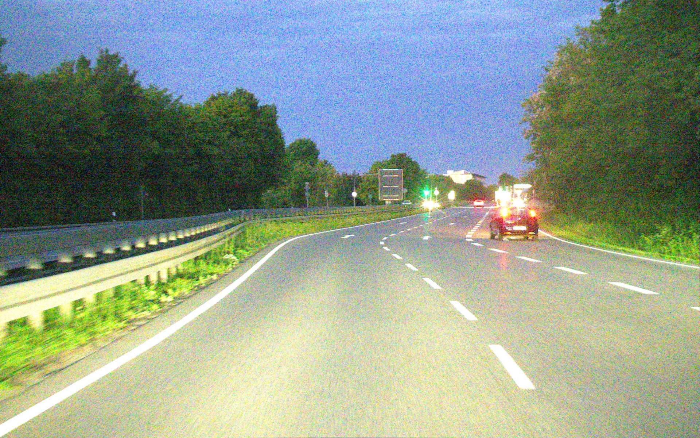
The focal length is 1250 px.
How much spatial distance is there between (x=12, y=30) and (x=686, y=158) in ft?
108

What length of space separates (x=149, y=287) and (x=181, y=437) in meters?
11.7

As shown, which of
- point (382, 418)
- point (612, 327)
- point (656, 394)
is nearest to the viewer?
point (382, 418)

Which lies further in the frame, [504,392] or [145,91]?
[145,91]

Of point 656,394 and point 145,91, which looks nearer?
point 656,394

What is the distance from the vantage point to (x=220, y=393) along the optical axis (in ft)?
32.9

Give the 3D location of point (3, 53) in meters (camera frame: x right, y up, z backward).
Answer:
(-16.60, 7.68, -60.15)

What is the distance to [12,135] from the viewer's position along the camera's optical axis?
5941 centimetres

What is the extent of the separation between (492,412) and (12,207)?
55.4m

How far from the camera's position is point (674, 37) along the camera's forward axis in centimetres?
4581

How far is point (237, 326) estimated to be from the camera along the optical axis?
15287 millimetres

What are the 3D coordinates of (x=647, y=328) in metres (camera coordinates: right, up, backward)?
(3.89, -1.47, -16.22)

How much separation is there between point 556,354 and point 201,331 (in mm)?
4160

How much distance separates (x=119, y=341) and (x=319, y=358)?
2.37 metres

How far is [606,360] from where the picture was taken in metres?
12.7

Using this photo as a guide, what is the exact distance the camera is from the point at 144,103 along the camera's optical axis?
78.3 m

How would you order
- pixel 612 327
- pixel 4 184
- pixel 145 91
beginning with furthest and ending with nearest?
pixel 145 91 → pixel 4 184 → pixel 612 327

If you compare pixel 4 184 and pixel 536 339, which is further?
pixel 4 184

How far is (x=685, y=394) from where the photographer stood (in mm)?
10546

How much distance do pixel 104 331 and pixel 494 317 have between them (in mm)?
5843

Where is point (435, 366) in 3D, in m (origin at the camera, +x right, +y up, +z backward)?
(0.84, -1.44, -11.95)

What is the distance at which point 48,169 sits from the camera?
216 ft

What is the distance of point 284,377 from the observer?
11.0m
